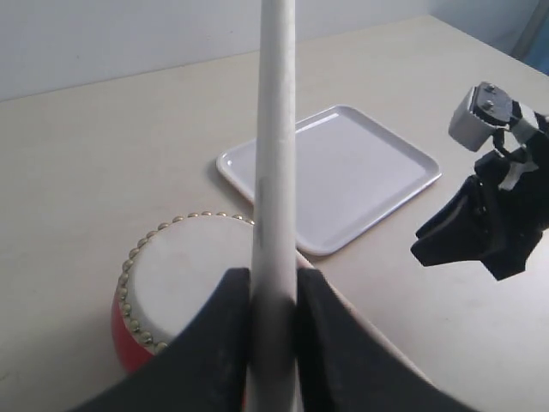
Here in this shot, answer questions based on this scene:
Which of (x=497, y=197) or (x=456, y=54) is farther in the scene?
(x=456, y=54)

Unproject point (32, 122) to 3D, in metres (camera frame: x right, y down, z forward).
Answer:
(-0.309, -0.083, 0.547)

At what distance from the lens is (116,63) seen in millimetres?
630

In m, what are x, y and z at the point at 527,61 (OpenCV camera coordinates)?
(0.829, -0.408, 1.389)

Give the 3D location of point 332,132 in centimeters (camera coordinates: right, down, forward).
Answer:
(8.6, -7.9, 61.2)

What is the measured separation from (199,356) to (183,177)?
44.7 centimetres

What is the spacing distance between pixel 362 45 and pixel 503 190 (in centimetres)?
59.7

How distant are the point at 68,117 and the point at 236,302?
0.551 meters

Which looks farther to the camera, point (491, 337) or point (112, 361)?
point (491, 337)

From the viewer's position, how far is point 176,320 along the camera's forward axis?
26.2 cm

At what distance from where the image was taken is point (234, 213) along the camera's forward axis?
47.6 cm

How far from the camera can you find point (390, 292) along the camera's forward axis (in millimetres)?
425

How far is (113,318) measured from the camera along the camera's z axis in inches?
11.28

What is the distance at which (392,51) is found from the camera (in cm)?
83.9

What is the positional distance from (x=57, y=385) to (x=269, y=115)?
0.311 meters

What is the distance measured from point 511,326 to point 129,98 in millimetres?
548

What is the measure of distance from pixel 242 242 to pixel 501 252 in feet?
0.623

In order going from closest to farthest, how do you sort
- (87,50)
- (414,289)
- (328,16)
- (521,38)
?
(414,289), (87,50), (328,16), (521,38)

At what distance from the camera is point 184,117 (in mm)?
596

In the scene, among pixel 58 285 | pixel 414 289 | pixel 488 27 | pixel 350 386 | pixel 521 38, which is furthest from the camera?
pixel 521 38

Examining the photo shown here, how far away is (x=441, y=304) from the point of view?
42.2cm

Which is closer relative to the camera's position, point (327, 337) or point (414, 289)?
point (327, 337)

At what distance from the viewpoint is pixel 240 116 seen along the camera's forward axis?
615 mm
